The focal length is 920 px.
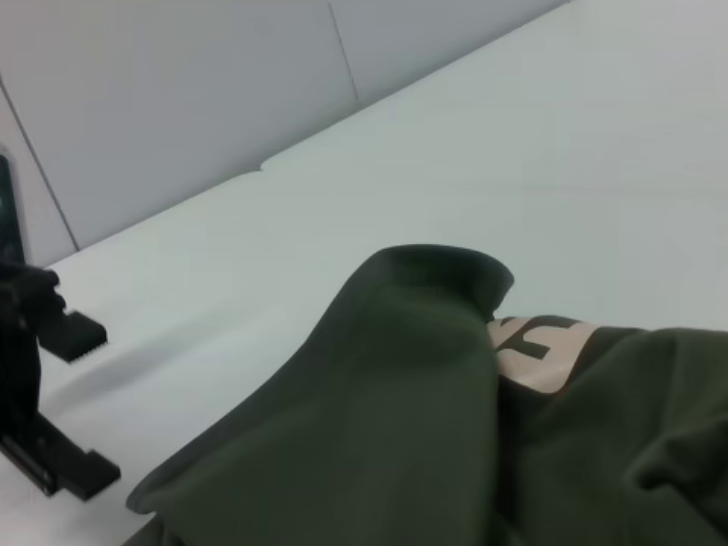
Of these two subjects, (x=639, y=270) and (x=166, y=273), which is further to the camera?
(x=166, y=273)

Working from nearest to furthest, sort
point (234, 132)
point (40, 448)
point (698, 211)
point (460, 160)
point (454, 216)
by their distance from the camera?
point (40, 448)
point (698, 211)
point (454, 216)
point (460, 160)
point (234, 132)

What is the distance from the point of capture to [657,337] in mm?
317

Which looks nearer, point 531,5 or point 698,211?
point 698,211

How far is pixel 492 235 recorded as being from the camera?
62.5 cm

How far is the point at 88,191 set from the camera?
0.918 m

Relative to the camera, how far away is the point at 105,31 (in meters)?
0.906

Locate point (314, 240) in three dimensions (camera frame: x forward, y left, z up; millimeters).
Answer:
(731, 39, 26)

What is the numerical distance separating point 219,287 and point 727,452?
0.498m

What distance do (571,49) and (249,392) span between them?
0.679 m

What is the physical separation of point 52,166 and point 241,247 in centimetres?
25.2

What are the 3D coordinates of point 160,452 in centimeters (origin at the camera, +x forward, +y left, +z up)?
(48.9, 10.9, -9.6)

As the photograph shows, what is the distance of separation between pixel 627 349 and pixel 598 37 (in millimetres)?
808

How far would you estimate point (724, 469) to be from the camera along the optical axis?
0.815 feet

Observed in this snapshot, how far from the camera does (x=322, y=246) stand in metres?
0.710

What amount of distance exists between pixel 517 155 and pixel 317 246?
0.188 meters

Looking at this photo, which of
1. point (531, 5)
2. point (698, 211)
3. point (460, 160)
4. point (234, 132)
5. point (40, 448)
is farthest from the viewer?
point (531, 5)

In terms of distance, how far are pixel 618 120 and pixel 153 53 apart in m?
0.469

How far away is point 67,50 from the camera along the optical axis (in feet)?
2.906

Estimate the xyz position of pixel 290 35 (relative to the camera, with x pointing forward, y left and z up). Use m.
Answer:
(1.038, 0.083, 0.268)

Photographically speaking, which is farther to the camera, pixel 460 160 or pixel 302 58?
pixel 302 58

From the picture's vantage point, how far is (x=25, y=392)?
1.486 feet

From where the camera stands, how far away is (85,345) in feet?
1.335
